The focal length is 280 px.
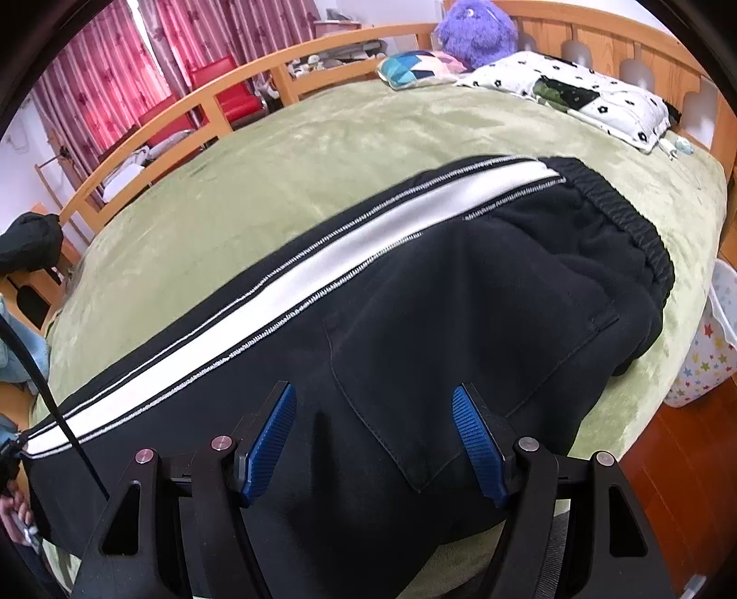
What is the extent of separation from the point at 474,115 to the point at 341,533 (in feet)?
2.21

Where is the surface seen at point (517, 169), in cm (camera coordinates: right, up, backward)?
(12.8, 12.9, -20.6)

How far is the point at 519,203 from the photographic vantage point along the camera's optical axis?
195mm

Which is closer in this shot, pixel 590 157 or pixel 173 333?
pixel 173 333

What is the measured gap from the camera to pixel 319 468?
0.14 m

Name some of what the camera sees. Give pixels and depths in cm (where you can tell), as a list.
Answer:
- bedspread (322, 156): 45.7 cm
- flowered pillow (575, 87)
- pants (414, 322): 16.7 cm

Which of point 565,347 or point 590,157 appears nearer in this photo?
point 565,347

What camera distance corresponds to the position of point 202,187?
554 mm

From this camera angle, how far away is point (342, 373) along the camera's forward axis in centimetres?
16.5

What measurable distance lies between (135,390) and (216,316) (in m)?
0.12

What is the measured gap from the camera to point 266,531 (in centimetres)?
12.3

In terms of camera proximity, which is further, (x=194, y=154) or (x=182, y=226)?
(x=194, y=154)

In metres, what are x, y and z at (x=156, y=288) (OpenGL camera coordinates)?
(-0.345, 0.041, -0.352)

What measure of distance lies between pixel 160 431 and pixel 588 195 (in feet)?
1.35

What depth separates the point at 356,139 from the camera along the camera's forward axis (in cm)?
47.0

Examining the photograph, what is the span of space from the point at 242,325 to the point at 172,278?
0.797ft

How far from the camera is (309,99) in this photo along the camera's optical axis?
78.9cm

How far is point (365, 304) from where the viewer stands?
0.19m
